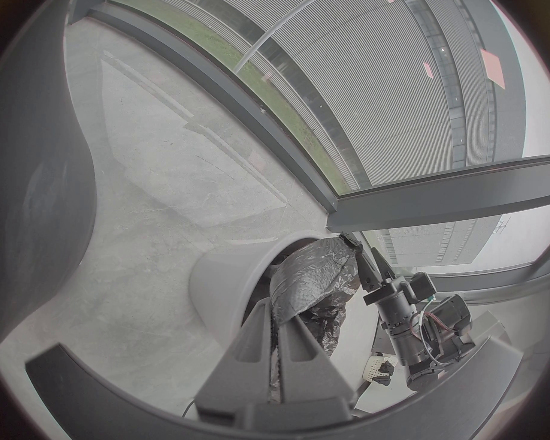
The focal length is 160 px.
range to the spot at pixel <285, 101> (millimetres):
419
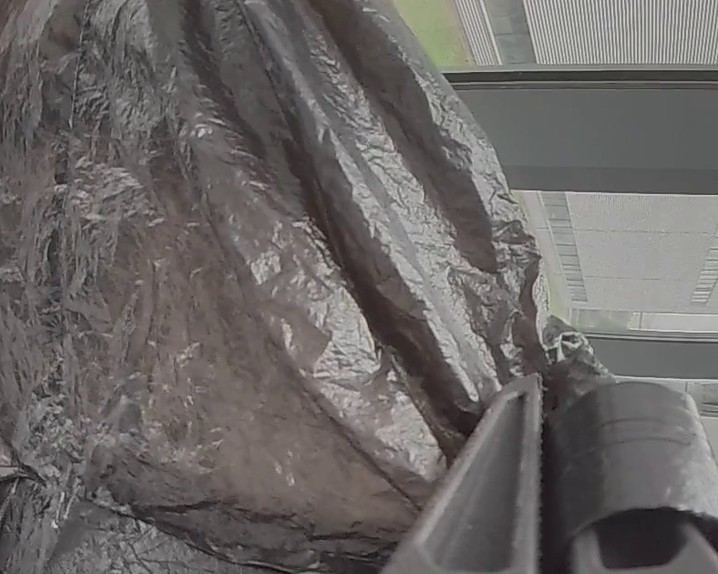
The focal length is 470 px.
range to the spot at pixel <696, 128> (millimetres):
464
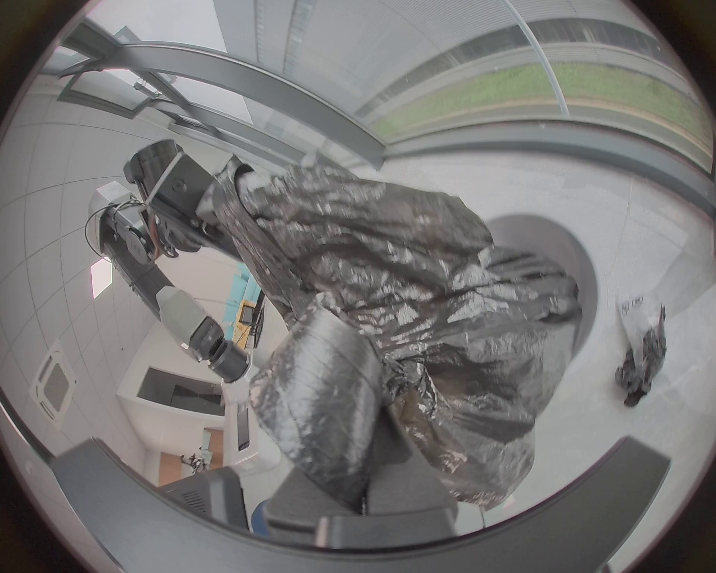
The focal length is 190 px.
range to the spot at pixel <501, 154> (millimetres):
442
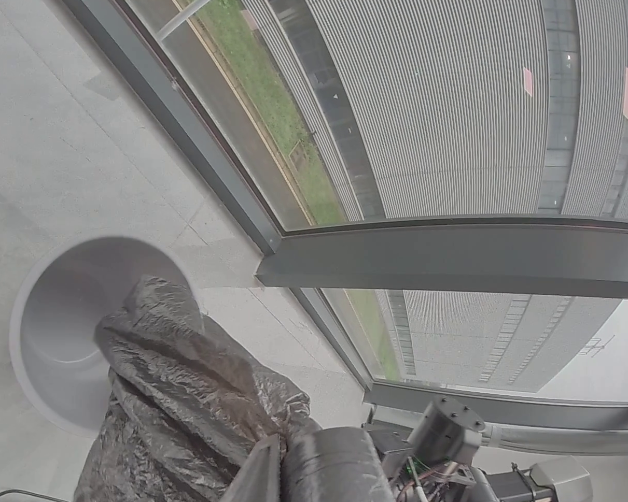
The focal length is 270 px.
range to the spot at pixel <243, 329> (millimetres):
723
